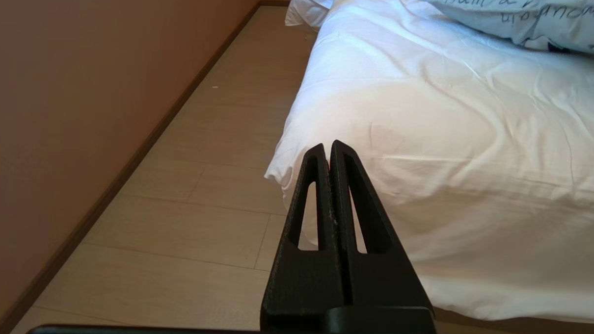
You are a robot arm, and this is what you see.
Let me know whether the spot at pixel (114,134) is farther from the camera than 50 centimetres.

Yes.

Camera-to-spot at pixel (464,245) range (centimeters)?

48 centimetres.

Please compute the straight-line distance between the spot at pixel (457,177) and the spot at pixel (89,72). (Unit: centimeters)

108 centimetres.

Can you tell how far the spot at pixel (206,133) is from the camera (centimeters)?

137 centimetres.

From the camera, how far is the spot at pixel (89,72) (centimeters)?

100 centimetres.

distance camera the spot at pixel (87,184)
(Unit: centimeters)

102 centimetres.

Quick one: the spot at pixel (457,177) or the spot at pixel (120,100), which is farther out from the camera?

The spot at pixel (120,100).

